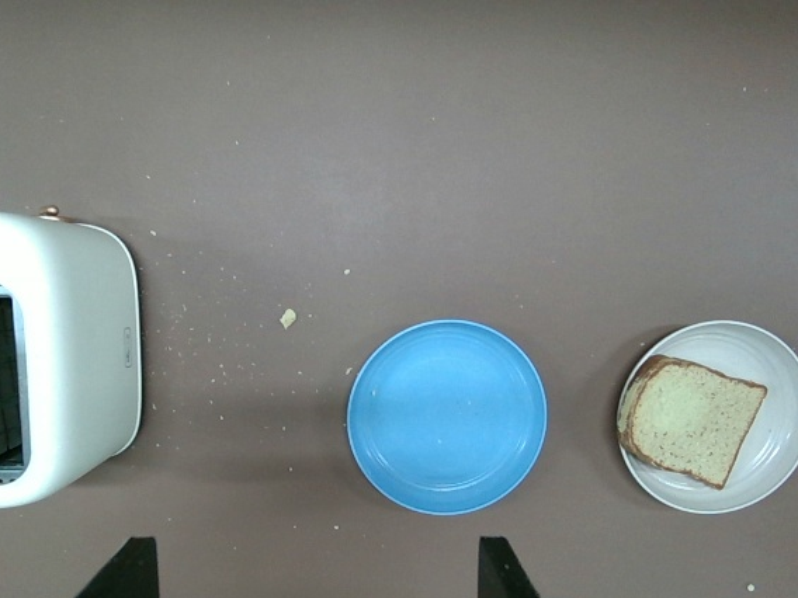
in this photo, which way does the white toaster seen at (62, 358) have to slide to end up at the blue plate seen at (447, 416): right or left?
right
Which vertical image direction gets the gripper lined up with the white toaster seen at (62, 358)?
up
